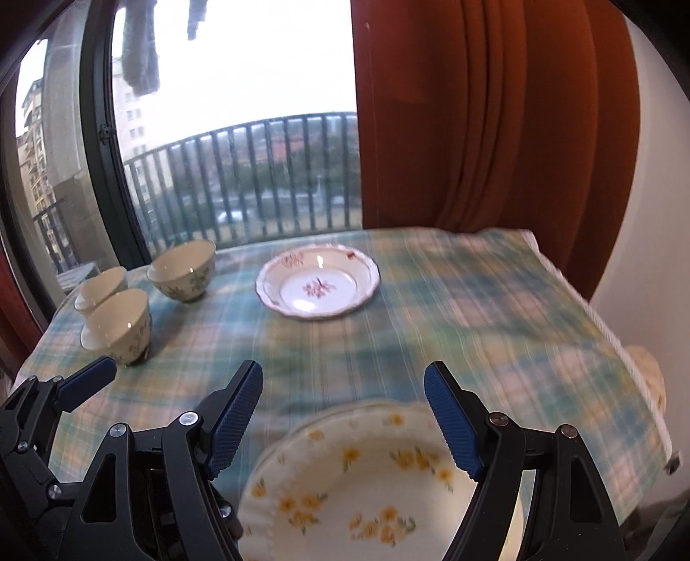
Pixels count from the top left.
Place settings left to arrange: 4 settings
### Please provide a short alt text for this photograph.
Robotic grippers are positioned over a cloth-covered table set with floral plates and bowls beside a window.

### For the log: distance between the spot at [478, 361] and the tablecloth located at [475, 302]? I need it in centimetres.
About 11 cm.

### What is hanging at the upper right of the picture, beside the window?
A reddish-brown curtain

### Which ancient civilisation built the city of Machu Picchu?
The Inca civilisation

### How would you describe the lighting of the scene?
Bright daylight enters from behind the table, leaving the sky overexposed.

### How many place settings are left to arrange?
There are 4 place settings left to arrange.

